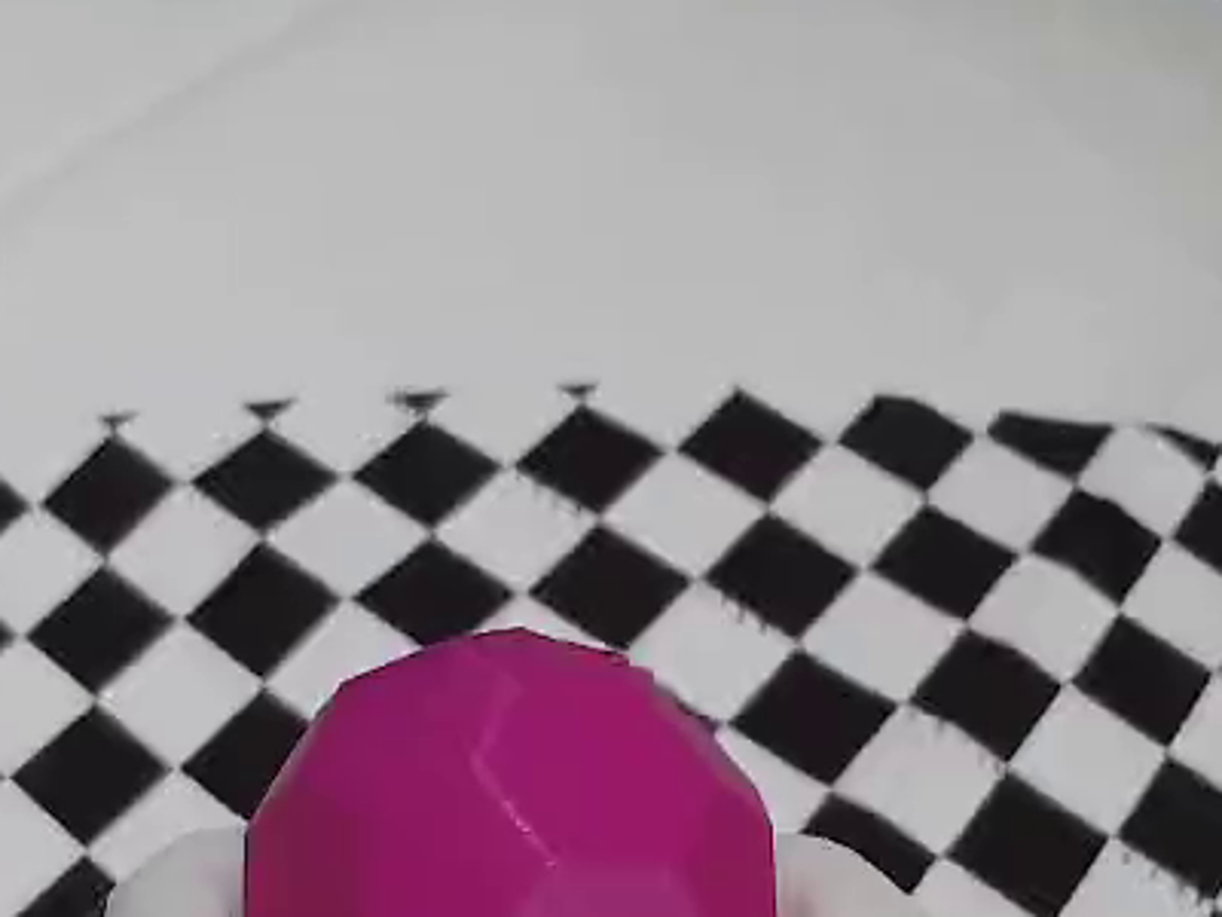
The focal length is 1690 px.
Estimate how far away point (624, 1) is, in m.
0.380
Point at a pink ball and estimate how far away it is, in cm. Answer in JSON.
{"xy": [514, 863], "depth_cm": 10.0}
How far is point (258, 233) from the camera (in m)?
0.326
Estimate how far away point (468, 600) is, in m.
0.271
